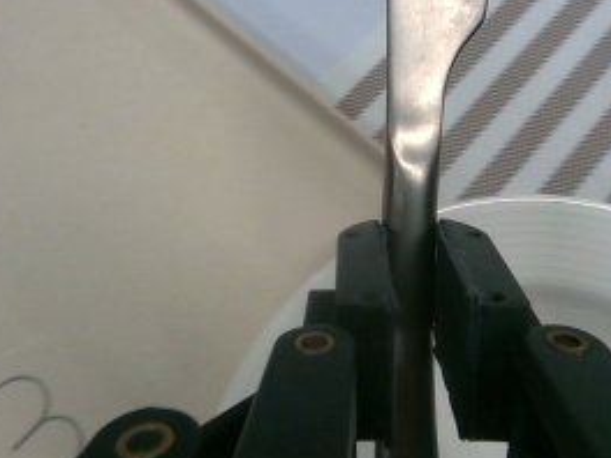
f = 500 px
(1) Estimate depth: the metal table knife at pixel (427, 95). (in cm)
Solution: 10.0cm.
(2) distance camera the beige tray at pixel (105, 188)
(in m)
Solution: 0.228m.
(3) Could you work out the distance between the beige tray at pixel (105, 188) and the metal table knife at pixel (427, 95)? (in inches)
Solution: 6.7in.
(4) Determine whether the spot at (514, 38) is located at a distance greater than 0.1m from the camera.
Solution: Yes.
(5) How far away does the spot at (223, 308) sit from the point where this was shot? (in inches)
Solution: 8.0in.
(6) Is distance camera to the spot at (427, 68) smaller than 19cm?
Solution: Yes.
